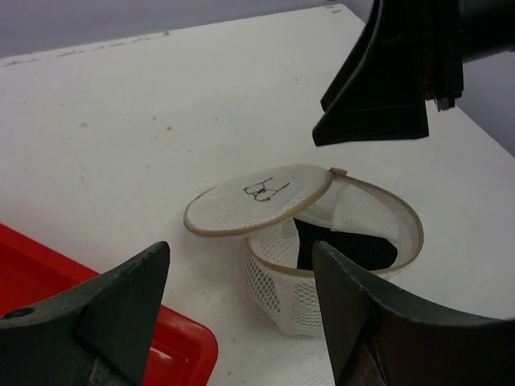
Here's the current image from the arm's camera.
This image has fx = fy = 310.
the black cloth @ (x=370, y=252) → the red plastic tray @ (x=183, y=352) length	20cm
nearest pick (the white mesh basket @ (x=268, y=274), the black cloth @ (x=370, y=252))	the white mesh basket
